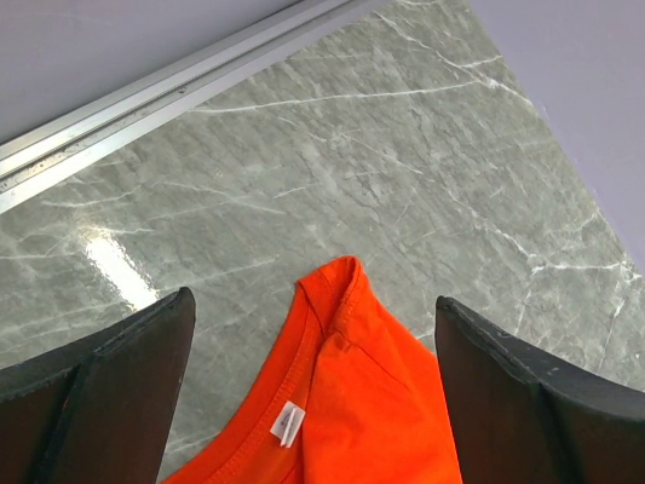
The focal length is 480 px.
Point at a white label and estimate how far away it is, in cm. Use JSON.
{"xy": [287, 426], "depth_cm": 33.7}
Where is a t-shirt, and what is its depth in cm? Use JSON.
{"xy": [370, 468], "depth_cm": 36.6}
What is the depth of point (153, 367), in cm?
11.6
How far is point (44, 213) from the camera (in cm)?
30.3
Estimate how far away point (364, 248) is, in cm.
41.3
